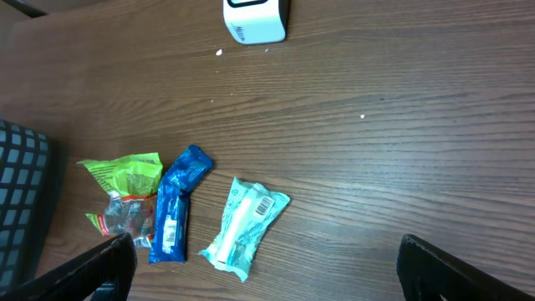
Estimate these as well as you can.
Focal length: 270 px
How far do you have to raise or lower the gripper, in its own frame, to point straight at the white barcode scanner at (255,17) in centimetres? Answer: up 8.3
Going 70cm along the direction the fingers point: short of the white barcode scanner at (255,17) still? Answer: No
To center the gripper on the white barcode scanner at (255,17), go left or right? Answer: left
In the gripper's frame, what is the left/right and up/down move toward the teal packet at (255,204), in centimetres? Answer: left 1.4, then down 14.1
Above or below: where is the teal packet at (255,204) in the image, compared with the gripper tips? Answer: Above
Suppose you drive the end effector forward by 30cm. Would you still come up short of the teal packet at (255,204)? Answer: No
